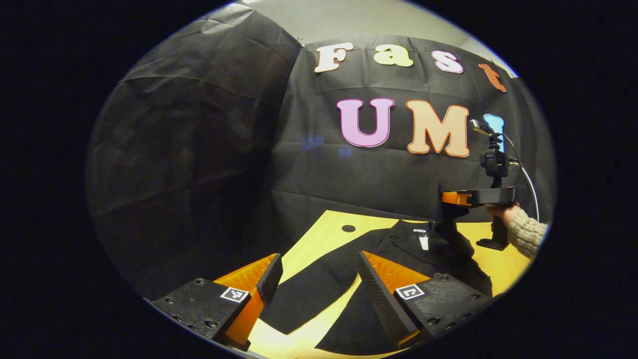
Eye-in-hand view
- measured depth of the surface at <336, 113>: 78.3 cm
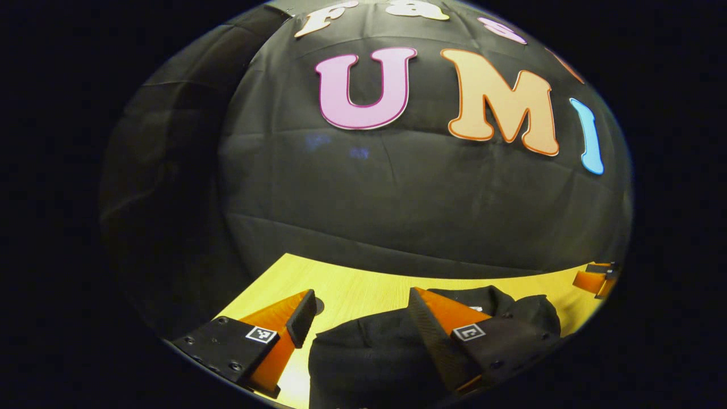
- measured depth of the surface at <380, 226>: 45.7 cm
